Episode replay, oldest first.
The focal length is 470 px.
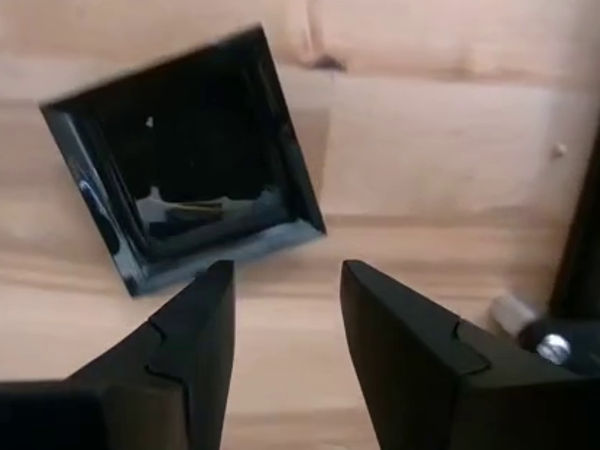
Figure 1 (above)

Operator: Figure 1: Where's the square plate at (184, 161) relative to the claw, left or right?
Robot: left
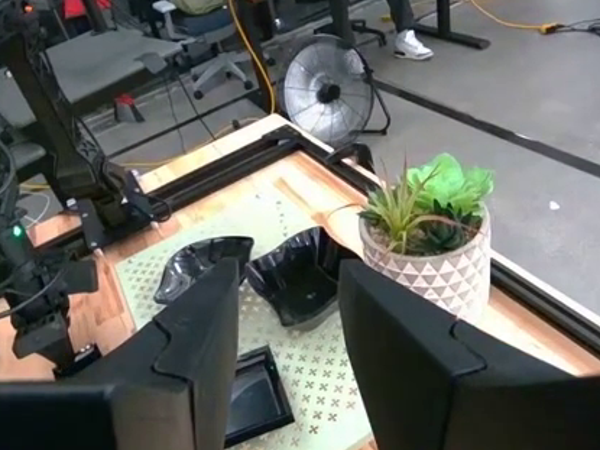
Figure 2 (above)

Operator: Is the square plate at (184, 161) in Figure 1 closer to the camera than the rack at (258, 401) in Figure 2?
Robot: Yes.
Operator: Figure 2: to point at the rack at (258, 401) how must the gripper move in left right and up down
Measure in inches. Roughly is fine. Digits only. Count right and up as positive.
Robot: [+0, -8]
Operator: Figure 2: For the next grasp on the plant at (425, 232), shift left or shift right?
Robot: right
